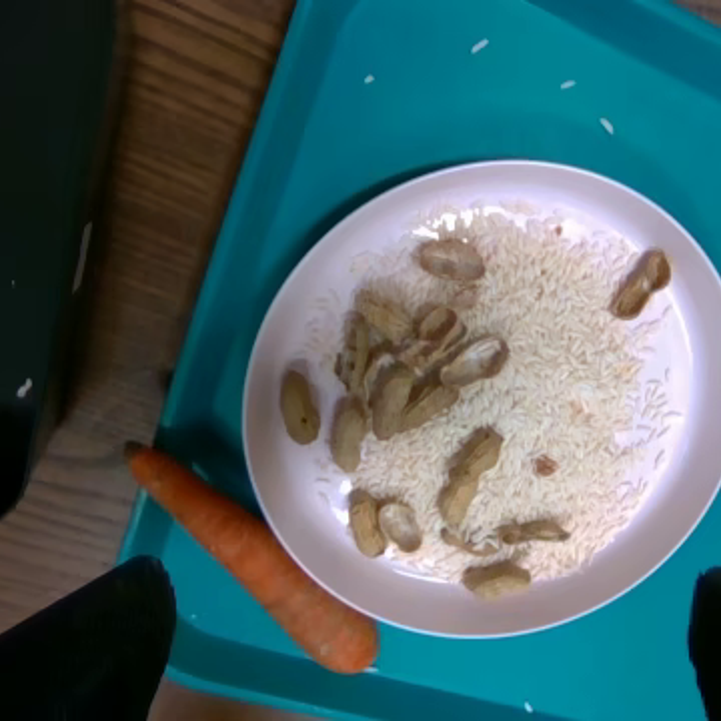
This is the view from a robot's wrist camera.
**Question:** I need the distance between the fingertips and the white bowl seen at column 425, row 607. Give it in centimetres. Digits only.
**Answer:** 18.1

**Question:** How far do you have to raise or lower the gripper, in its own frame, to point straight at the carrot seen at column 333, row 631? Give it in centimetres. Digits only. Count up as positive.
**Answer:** -12.8

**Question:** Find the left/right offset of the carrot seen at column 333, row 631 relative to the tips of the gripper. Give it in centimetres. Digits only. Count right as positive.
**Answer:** -3.8

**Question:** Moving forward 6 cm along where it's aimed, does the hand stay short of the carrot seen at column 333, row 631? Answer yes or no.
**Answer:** yes

